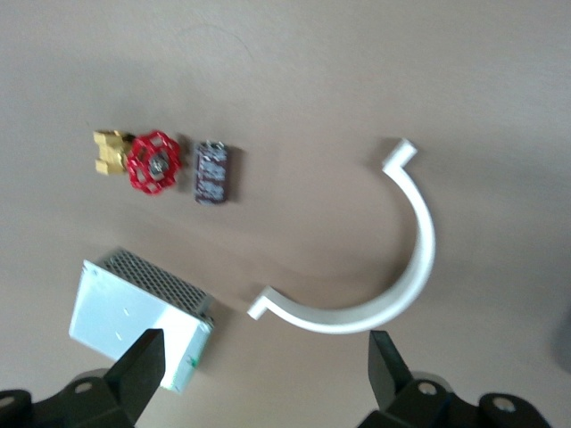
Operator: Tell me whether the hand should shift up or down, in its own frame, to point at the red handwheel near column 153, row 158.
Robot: up
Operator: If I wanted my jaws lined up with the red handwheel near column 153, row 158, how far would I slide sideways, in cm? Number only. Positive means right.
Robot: -9.3
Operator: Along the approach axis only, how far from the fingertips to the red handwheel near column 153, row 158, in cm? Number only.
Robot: 10.8
